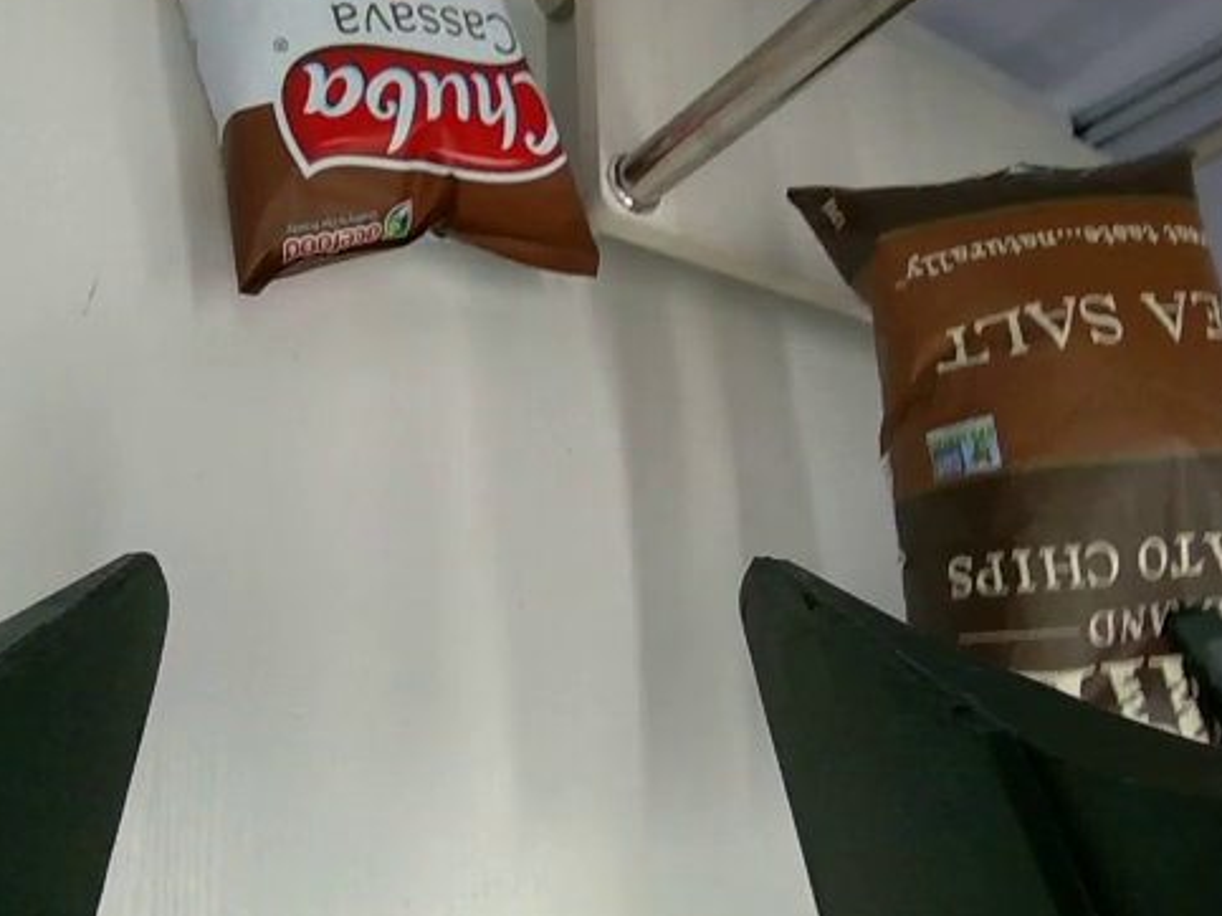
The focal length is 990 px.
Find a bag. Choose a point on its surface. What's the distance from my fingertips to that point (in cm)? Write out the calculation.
Where the fingertips would meet: pixel (461, 585), depth ≈ 14.9 cm
Bag: pixel (373, 92), depth ≈ 38.4 cm
Forward = object depth - fingertip depth = 38.4 - 14.9 = 23.5 cm
Right of the fingertips ≈ -3.8 cm
Down from the fingertips ≈ -16.2 cm
Straight-line distance = √(forward² + right² + down²) = √(23.5² + (-3.8)² + (-16.2)²) = 28.8 cm
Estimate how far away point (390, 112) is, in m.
0.385
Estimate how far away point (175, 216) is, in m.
0.406
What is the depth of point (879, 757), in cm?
10.4
